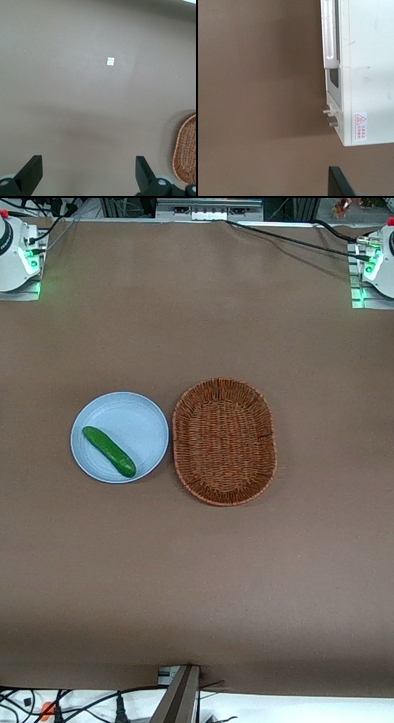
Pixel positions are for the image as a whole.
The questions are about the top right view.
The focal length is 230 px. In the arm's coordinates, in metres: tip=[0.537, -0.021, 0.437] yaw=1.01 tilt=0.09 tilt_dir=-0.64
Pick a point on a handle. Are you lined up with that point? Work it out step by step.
Handle: at (329, 26)
Where the gripper would land: (278, 72)
Error right in the picture ≈ 0.090 m
Error up in the picture ≈ 0.104 m
Picture right, in the arm's axes = (cos(yaw), sin(yaw)) = (cos(1.01), sin(1.01)) = (0.532, 0.847)
Picture up, in the arm's axes = (-sin(yaw), cos(yaw)) = (-0.847, 0.532)
Move = error right × picture right + error up × picture up = 0.090 × (0.532, 0.847) + 0.104 × (-0.847, 0.532) = (-0.040, 0.132) m
Target = tip + move = (0.537, -0.021) + (-0.040, 0.132) = (0.497, 0.111) m
Length of the move = √((-0.040)² + 0.132²) = 0.138 m
Lined up (within 0.02 m)? 0.138 ≥ 0.02, so no
